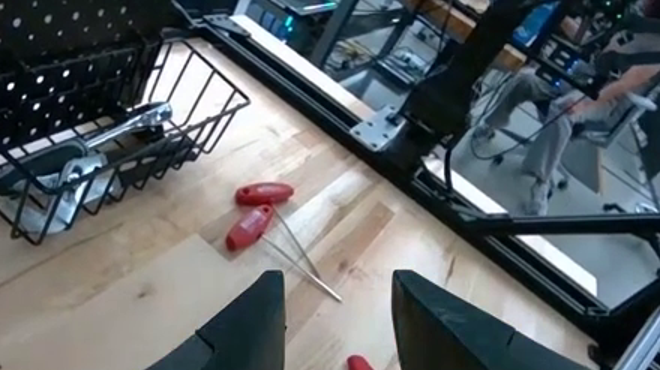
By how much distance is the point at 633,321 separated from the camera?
0.636 meters

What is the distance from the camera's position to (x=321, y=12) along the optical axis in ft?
7.506

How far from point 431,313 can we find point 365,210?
54.4cm

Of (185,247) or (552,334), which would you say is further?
(552,334)

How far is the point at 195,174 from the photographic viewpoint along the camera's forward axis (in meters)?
0.511

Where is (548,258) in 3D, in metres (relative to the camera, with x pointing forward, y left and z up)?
(0.746, -0.328, -0.112)

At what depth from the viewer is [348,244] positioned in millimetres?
553

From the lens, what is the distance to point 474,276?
0.638 metres

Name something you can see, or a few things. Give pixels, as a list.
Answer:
- wire basket [95,149]

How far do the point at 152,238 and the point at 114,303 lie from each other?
3.03 inches

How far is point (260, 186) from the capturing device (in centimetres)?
52.8

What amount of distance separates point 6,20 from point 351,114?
532 millimetres

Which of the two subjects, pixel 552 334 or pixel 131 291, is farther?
pixel 552 334

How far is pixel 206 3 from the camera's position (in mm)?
2595

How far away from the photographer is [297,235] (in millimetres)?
520

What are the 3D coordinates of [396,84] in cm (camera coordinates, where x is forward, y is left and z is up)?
(307.5, -40.8, 61.8)

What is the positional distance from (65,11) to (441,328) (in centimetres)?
37.8

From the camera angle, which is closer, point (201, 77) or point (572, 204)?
point (201, 77)
